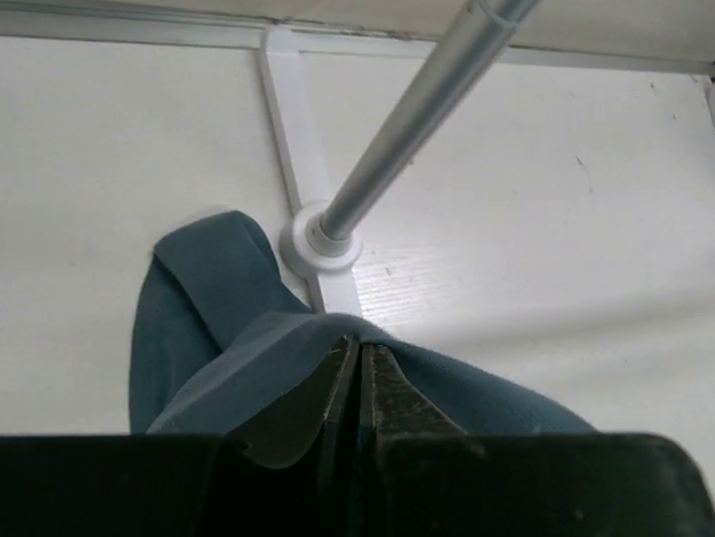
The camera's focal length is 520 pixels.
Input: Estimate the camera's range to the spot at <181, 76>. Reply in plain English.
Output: It's about 42.9 centimeters away.
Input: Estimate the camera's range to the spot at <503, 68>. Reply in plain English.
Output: It's about 54.3 centimeters away.
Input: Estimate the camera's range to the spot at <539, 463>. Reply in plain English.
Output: It's about 3.2 centimeters away.
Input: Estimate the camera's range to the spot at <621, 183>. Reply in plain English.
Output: It's about 54.5 centimeters away.
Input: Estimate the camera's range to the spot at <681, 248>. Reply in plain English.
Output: It's about 54.2 centimeters away.
